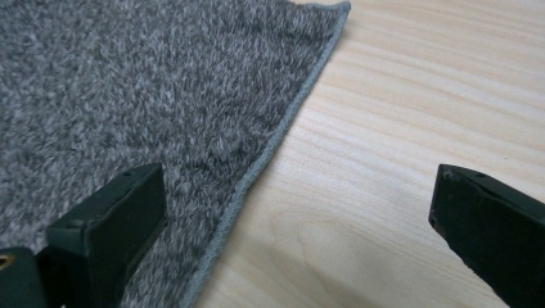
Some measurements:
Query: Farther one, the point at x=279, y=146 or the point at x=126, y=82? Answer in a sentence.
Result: From the camera's viewpoint, the farther of the point at x=279, y=146 and the point at x=126, y=82 is the point at x=126, y=82.
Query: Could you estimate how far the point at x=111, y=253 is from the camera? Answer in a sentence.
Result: The range from the camera to the point at x=111, y=253 is 0.063m.
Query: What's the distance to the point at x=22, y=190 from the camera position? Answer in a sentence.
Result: The distance from the camera to the point at x=22, y=190 is 0.144m.
